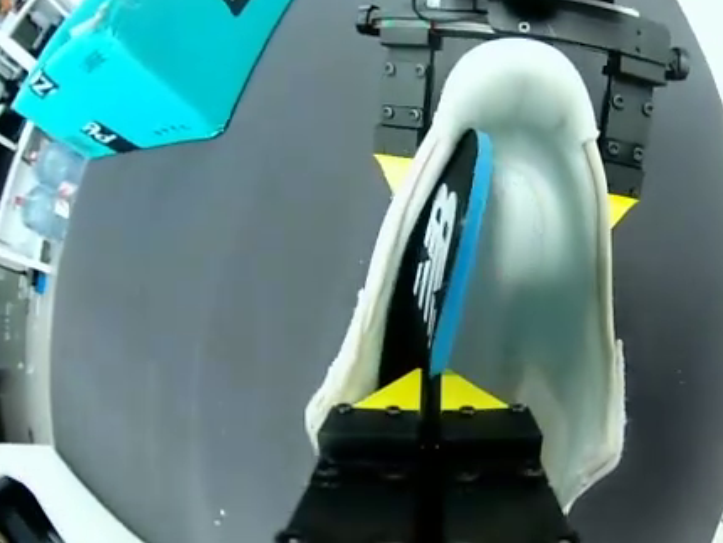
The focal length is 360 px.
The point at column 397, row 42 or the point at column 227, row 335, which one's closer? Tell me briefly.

The point at column 397, row 42, I think.

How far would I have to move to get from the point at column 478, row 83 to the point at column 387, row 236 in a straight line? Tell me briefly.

5.9 centimeters or so.

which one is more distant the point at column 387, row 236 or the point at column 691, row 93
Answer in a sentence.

The point at column 691, row 93 is further.

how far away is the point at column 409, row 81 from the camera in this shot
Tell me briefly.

Roughly 13.9 centimeters from the viewpoint.

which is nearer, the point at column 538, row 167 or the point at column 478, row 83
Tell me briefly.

The point at column 478, row 83.

